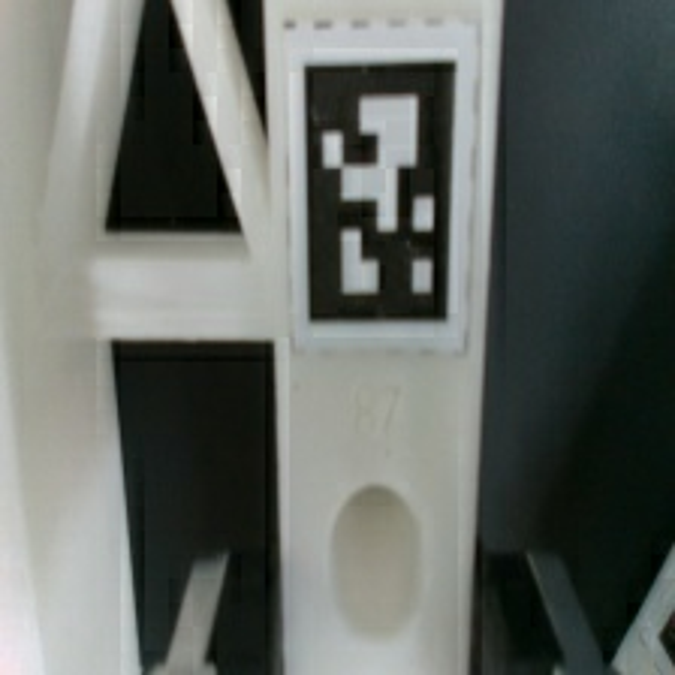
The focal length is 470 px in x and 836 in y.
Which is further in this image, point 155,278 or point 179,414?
point 179,414

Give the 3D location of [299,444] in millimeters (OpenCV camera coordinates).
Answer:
(-6, 9, 66)

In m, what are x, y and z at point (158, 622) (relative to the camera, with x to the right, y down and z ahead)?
(-0.043, 0.038, 0.112)

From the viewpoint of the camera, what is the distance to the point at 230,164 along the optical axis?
0.212 ft

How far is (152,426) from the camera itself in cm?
10.4

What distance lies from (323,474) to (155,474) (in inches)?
2.18

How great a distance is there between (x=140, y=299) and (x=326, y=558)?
0.120 feet

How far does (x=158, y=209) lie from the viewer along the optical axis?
0.096 meters

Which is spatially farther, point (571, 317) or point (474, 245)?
point (571, 317)

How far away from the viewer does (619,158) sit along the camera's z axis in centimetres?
9.2

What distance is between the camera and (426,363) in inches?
2.50

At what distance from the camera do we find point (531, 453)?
4.05 inches

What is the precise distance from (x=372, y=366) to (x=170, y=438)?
5.9 centimetres

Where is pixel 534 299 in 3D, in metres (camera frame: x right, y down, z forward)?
(0.039, -0.004, 0.097)

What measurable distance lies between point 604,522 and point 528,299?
35 mm

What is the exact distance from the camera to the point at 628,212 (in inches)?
3.68

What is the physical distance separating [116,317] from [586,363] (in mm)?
89

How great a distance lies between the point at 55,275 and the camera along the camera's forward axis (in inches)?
2.70

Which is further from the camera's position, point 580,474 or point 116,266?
point 580,474

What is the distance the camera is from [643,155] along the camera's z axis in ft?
0.301
